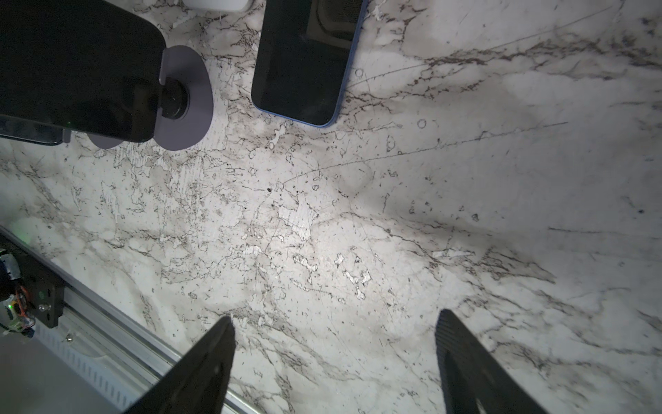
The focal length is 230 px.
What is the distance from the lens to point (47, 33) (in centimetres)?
12.4

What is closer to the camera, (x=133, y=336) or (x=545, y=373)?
(x=545, y=373)

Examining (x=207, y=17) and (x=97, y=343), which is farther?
(x=97, y=343)

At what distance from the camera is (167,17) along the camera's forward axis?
20.3 centimetres

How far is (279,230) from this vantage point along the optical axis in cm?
19.3

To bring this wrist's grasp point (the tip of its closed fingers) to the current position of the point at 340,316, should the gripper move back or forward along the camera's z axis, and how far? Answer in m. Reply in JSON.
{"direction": "forward", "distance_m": 0.091}

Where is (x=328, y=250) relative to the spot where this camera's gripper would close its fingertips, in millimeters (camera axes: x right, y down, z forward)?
(6, -13, 87)

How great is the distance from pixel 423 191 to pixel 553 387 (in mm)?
140

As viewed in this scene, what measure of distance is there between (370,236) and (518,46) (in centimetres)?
13.6

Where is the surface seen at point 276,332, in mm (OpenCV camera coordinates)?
(-40, 111, 206)

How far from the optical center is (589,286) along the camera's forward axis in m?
0.134

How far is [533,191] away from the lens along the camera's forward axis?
13.6 centimetres

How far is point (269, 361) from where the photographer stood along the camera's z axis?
213 millimetres

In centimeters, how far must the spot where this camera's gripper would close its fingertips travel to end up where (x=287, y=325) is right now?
12.4

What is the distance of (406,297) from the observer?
6.58 inches

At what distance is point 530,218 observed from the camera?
0.454 feet

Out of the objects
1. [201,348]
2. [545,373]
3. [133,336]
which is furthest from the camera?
[133,336]

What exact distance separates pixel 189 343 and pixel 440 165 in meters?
0.286

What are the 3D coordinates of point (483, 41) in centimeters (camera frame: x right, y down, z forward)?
(9.4, -8.5, 13.4)

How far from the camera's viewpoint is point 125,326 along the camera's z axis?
0.899 feet

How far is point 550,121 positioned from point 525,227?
0.058m

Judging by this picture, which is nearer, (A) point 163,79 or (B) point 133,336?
(A) point 163,79

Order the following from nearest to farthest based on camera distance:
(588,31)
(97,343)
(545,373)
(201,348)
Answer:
1. (201,348)
2. (588,31)
3. (545,373)
4. (97,343)

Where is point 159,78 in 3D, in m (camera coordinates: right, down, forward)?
(-0.108, -0.075, 0.154)

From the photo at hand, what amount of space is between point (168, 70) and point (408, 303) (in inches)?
10.71

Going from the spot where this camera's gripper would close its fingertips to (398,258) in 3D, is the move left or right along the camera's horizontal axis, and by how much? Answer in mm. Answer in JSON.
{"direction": "right", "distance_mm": 56}

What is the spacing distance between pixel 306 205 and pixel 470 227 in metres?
0.115
